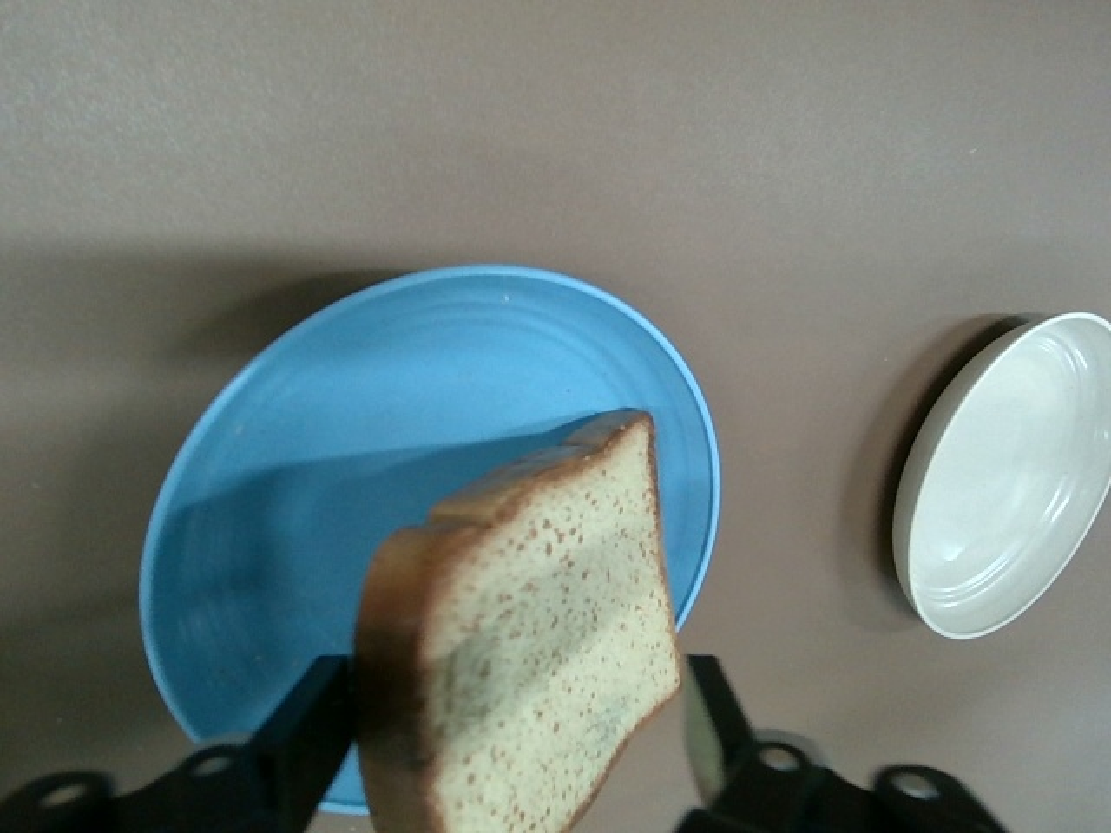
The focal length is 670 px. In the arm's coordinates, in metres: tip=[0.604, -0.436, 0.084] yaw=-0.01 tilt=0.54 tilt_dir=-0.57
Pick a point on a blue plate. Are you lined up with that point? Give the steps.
Blue plate: at (297, 469)
Where the gripper would land: (519, 678)
Error right in the image ≈ -0.037 m
Error up in the image ≈ 0.033 m
Image right, in the arm's axes = (cos(yaw), sin(yaw)) = (cos(-0.01), sin(-0.01)) = (1.000, -0.010)
Image up, in the arm's axes = (-sin(yaw), cos(yaw)) = (0.010, 1.000)
Move = error right × image right + error up × image up = -0.037 × (1.000, -0.010) + 0.033 × (0.010, 1.000) = (-0.037, 0.033) m
Target = tip + move = (0.604, -0.436) + (-0.037, 0.033) = (0.567, -0.403) m
Length of the move = √((-0.037)² + 0.033²) = 0.050 m
Lined up (within 0.02 m)? 0.050 ≥ 0.02, so no
